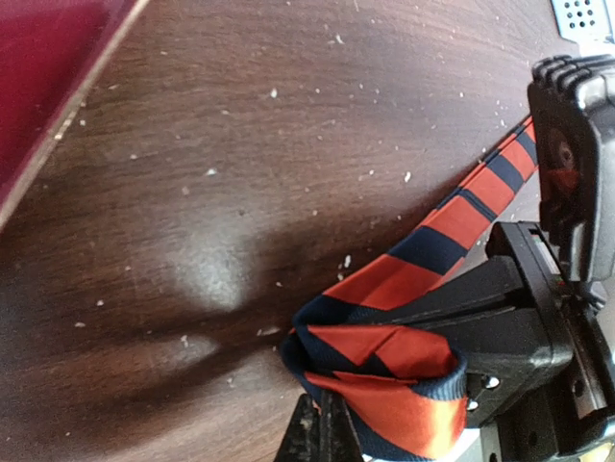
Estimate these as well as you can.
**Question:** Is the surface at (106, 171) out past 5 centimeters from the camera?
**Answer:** yes

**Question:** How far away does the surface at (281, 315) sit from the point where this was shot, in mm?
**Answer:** around 118 millimeters

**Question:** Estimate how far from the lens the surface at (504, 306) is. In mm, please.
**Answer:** around 101 millimeters

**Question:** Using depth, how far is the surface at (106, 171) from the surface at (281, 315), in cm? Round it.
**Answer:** around 8 centimeters

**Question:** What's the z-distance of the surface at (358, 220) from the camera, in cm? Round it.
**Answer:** around 13 centimeters

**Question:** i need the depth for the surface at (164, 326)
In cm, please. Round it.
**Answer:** around 9 centimeters

